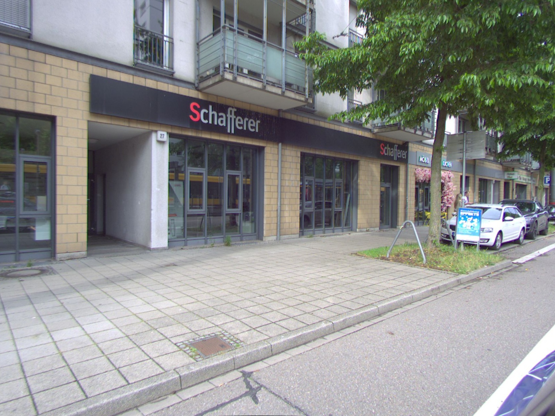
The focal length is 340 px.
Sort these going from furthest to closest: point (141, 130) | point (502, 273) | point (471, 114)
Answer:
1. point (471, 114)
2. point (141, 130)
3. point (502, 273)

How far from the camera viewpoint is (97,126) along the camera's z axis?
8087mm

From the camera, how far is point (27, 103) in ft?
21.8

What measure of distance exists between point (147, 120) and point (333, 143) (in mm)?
7157

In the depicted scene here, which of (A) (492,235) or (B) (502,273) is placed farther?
(A) (492,235)

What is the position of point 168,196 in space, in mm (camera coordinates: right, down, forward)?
(-2837, -296, 8823)

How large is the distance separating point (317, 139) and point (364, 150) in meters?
2.93

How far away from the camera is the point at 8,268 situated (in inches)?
246

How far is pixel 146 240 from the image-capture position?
29.1 feet

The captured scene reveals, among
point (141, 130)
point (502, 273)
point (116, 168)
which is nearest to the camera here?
point (502, 273)

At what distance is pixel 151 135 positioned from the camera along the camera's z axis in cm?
859

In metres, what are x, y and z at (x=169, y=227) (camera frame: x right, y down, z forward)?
(-3.34, 0.59, 10.49)

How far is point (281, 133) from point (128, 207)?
17.2 ft

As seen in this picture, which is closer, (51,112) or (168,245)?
(51,112)

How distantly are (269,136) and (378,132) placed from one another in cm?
657

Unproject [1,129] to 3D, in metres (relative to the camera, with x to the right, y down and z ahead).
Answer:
(-7.19, -1.95, 8.60)

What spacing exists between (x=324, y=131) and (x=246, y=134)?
11.5ft

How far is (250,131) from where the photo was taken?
34.2ft

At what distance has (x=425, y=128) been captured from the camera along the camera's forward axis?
51.2 feet

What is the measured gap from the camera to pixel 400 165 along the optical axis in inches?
672

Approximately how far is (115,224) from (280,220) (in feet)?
17.2

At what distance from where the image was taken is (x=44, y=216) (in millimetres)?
7240

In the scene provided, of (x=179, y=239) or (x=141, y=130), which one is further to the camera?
(x=179, y=239)
